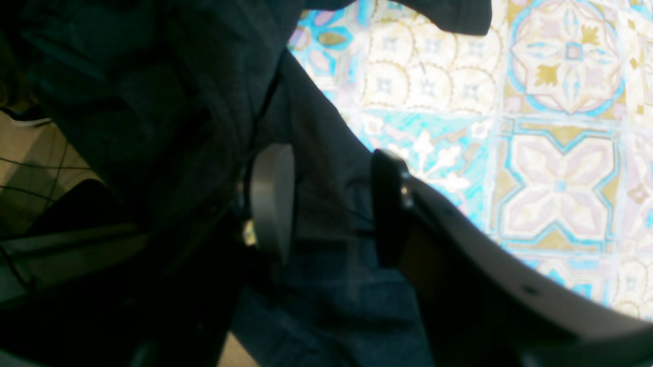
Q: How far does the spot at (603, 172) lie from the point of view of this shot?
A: 178 mm
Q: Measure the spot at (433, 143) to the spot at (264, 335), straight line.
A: 157 mm
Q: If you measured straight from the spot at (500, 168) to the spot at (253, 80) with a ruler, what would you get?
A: 162 mm
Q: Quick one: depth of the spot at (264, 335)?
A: 164 mm
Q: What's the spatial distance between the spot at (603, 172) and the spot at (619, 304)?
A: 85 mm
